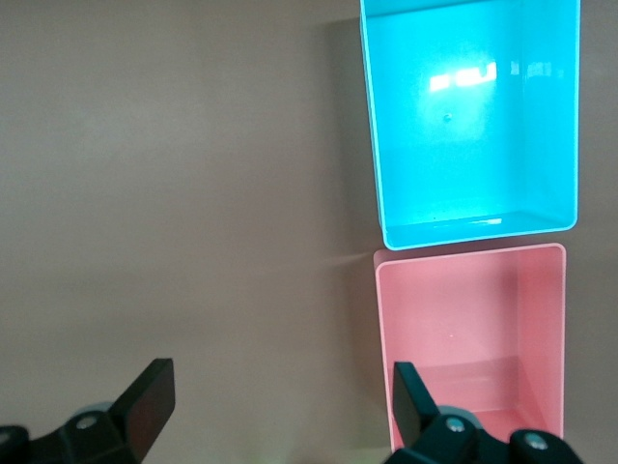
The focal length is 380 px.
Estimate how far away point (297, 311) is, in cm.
59.6
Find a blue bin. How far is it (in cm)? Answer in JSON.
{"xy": [473, 81], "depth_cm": 52.3}
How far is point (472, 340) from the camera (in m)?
0.595
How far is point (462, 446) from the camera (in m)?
0.096
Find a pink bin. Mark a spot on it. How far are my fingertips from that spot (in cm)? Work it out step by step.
Where the fingertips would meet: at (286, 369), depth ≈ 16.4 cm
Pink bin: at (475, 318), depth ≈ 58.8 cm
Ahead = object depth - fingertip depth = 58.8 - 16.4 = 42.4 cm
Right of the fingertips ≈ 27.0 cm
Down from the fingertips ≈ 7.5 cm
Total distance = sqrt(ahead^2 + right^2 + down^2) = sqrt(42.4^2 + 27.0^2 + 7.5^2) = 50.8 cm
